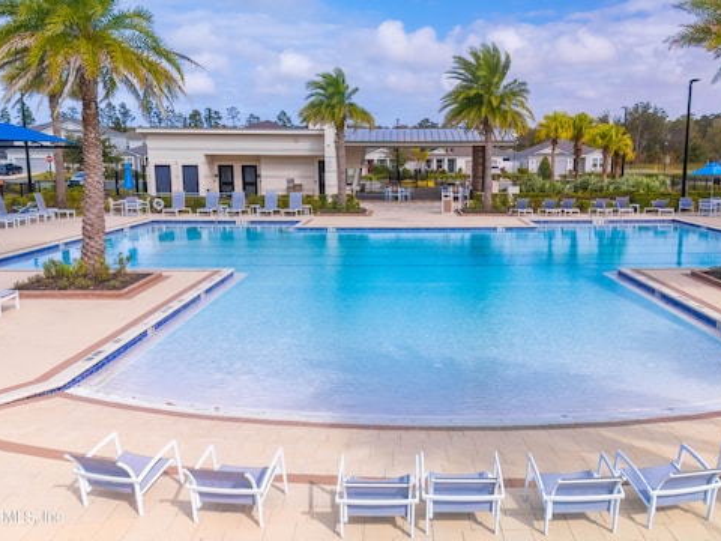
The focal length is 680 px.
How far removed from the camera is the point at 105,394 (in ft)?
26.2

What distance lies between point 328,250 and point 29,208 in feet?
42.9

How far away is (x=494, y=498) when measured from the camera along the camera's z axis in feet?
15.3

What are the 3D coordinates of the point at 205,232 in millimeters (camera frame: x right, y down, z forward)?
(-5277, -1307, 23501)

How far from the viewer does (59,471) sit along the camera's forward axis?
5750 millimetres

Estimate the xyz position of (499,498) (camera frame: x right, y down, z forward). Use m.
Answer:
(0.96, 1.58, 4.65)

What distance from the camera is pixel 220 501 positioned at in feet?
16.1

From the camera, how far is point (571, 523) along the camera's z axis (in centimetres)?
481

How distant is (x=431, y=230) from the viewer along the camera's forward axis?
74.5 ft

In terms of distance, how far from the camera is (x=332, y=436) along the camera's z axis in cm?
651

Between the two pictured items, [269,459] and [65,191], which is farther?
[65,191]

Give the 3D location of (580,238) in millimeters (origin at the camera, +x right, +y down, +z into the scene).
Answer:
(7038, -1034, 21261)

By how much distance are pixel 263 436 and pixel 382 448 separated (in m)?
1.17

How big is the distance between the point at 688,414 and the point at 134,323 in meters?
7.85

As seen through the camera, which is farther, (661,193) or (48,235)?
(661,193)

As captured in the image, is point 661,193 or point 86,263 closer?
point 86,263

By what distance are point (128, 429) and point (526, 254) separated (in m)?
13.5

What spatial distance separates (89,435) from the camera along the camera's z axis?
6586mm

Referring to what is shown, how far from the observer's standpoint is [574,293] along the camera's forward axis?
13.5m

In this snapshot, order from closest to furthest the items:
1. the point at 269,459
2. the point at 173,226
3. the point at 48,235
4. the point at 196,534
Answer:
the point at 196,534 → the point at 269,459 → the point at 48,235 → the point at 173,226

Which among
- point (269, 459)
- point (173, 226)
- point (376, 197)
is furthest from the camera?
point (376, 197)

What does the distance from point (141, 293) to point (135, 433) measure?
6.61 metres

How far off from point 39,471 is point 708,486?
522 cm
